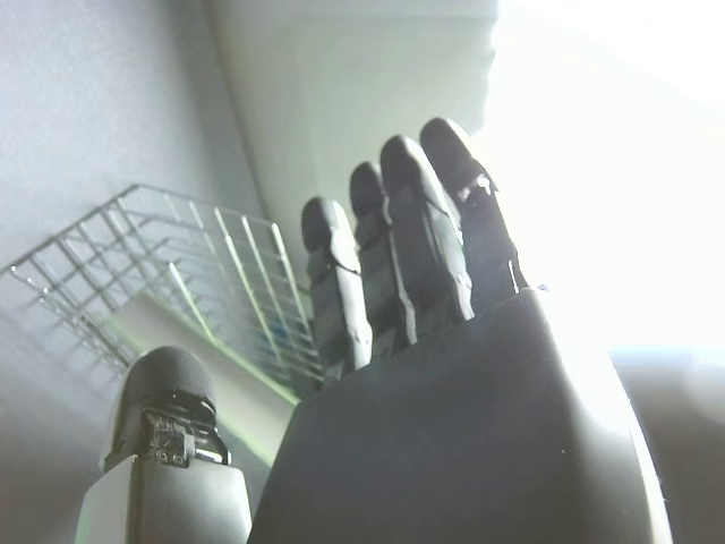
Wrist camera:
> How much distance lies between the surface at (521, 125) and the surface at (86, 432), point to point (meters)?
I'd say 0.496 m.
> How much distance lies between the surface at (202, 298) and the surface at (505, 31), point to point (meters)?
I'd say 0.394 m.
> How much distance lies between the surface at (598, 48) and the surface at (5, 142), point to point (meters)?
I'd say 0.437 m.
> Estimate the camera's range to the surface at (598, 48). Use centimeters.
The surface at (598, 48) sits about 30.3 cm away.
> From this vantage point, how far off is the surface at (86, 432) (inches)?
The depth is 12.9 in.
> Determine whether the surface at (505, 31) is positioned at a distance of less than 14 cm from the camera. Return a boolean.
false
